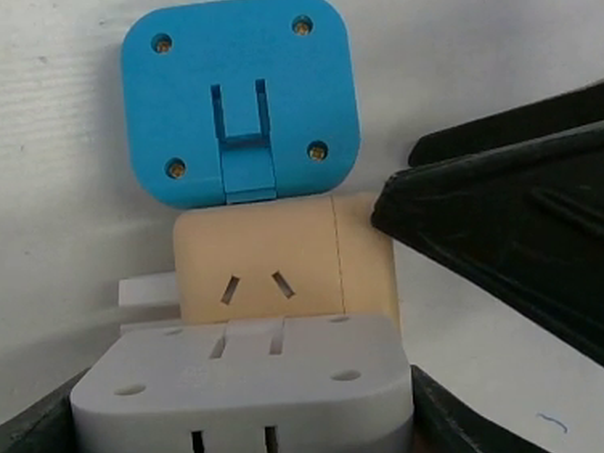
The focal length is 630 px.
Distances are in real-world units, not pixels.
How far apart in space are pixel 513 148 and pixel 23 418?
0.112 metres

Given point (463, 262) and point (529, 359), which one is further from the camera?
point (529, 359)

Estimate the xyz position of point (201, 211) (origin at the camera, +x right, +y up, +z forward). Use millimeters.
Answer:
(-26, 4, 164)

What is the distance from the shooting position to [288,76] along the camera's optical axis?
176 millimetres

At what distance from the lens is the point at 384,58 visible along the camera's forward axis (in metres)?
0.244

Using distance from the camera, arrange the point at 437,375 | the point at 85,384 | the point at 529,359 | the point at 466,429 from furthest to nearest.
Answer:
1. the point at 529,359
2. the point at 437,375
3. the point at 85,384
4. the point at 466,429

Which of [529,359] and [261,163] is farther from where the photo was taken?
[529,359]

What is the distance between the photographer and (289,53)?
176 millimetres

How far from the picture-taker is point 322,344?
0.135m

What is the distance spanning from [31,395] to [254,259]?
91 mm

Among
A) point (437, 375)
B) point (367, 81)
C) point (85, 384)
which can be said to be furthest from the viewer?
point (437, 375)

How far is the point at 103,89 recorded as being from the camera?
19.8 centimetres

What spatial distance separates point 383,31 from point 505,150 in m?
0.119

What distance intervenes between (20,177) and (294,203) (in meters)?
0.087

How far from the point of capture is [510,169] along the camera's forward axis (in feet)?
0.453

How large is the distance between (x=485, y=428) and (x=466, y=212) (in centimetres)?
5.5

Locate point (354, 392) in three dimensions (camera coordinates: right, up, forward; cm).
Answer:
(0.9, -3.0, 11.0)

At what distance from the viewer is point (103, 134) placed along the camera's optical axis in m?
0.199

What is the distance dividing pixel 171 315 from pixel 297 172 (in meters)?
0.064

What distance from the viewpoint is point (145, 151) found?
0.173 m

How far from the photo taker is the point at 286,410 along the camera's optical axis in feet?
0.348

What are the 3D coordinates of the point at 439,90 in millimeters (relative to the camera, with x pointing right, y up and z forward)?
(55, 54, 256)

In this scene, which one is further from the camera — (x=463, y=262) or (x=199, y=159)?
(x=199, y=159)
